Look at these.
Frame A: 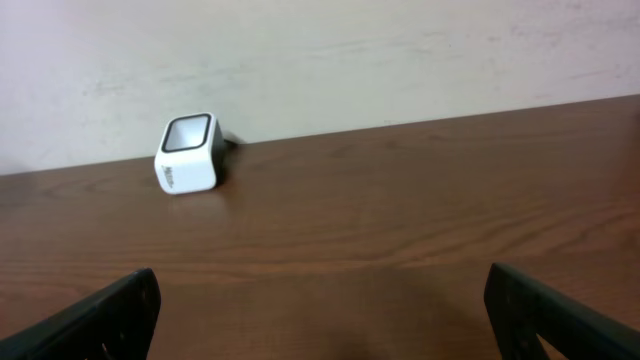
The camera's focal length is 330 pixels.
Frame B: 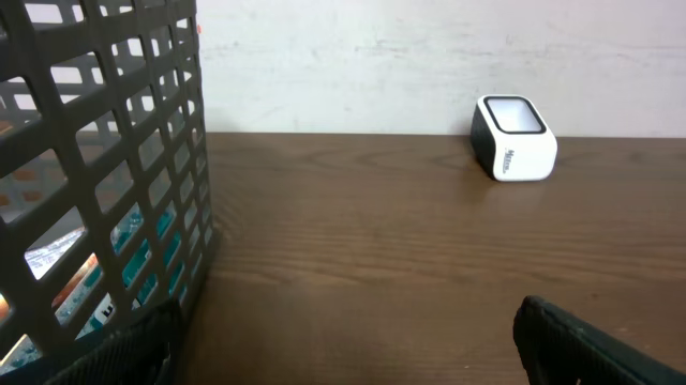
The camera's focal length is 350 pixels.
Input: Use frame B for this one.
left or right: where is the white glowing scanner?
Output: right
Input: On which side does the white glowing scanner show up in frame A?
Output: left
